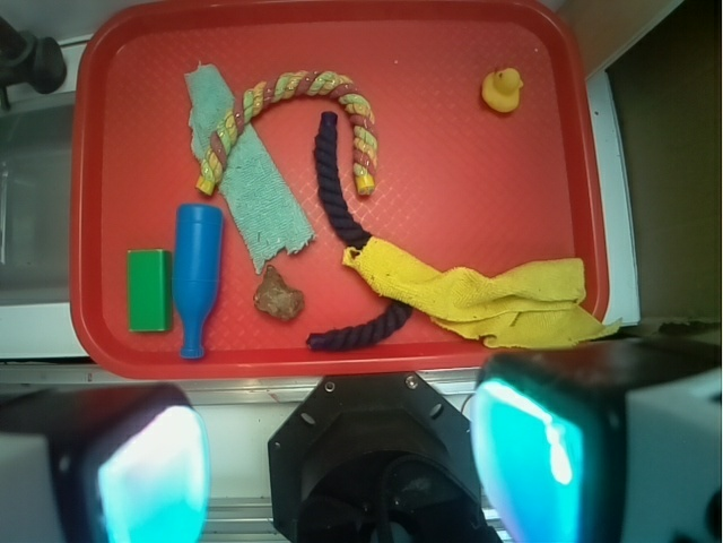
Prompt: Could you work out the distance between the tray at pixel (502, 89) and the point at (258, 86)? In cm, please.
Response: 19.7 centimeters

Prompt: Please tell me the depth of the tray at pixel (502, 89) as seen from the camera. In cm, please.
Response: 29.2 centimeters

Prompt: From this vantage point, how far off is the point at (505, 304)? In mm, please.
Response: 277 millimeters

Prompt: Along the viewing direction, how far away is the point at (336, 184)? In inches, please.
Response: 11.5 inches

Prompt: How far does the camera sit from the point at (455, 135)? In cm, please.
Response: 30.2 centimeters

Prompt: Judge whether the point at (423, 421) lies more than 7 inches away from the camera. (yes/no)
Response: Yes

